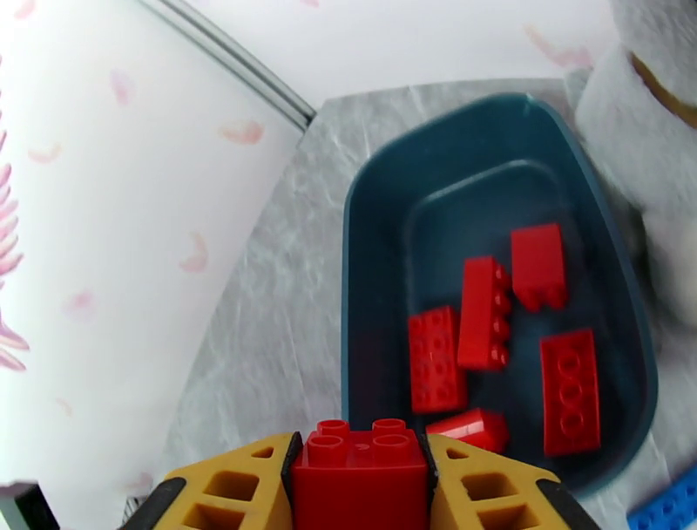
Judged by distance to the camera, the teal tub at pixel (349, 261) versus the red brick at pixel (362, 462) is farther.
Vertical direction in the photo, the red brick at pixel (362, 462) to the teal tub at pixel (349, 261): up.
